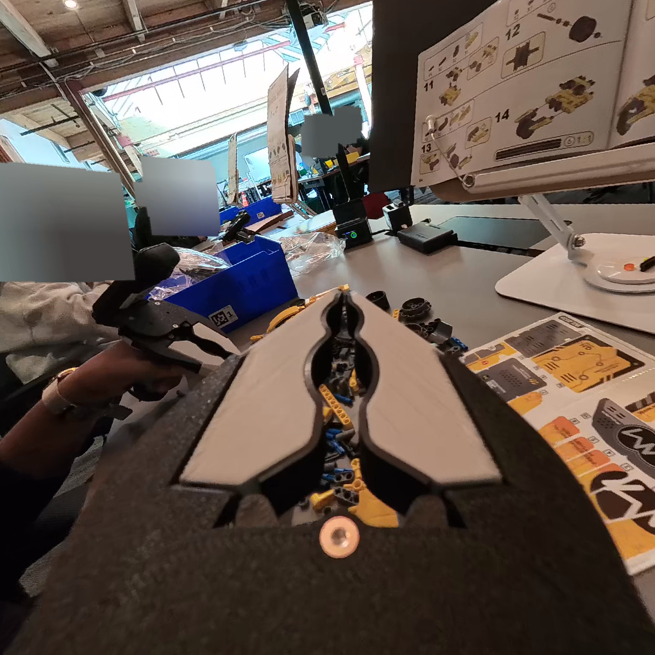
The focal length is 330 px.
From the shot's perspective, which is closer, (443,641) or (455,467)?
(443,641)

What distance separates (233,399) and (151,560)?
35 mm

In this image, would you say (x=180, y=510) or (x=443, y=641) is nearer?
(x=443, y=641)

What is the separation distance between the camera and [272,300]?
2.003 feet

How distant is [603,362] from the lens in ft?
0.795

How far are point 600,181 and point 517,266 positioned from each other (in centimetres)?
20.3

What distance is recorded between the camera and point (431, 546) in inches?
1.97

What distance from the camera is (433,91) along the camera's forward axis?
0.326m

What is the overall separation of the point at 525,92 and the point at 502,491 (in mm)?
300

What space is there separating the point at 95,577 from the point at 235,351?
37.0cm

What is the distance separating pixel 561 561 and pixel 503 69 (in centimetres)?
33.3

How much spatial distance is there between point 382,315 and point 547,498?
0.226ft

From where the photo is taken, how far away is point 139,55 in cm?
506.9

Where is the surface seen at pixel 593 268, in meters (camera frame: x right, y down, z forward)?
(0.281, -0.061, 0.331)

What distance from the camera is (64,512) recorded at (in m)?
0.448

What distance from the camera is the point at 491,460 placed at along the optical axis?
0.066 m

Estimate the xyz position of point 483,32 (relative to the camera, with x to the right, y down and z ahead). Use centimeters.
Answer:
(13.1, -24.6, 27.0)

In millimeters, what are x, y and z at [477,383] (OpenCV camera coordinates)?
(40, 15, 85)

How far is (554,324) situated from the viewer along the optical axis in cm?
29.8

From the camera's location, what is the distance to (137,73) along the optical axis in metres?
5.086
